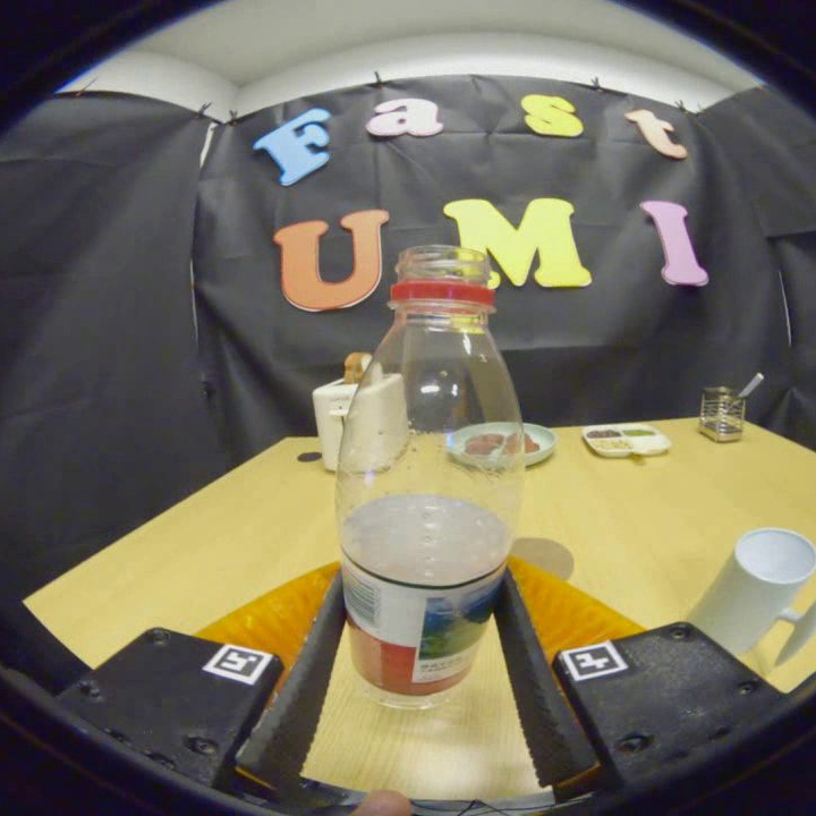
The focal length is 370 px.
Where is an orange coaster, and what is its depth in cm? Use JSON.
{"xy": [260, 623], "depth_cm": 9.4}
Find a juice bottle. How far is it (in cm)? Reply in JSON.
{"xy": [424, 499], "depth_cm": 9.9}
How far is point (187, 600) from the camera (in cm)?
28.1
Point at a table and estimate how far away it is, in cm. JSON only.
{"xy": [645, 510], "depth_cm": 36.5}
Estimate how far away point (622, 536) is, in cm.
32.6
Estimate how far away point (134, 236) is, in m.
0.654
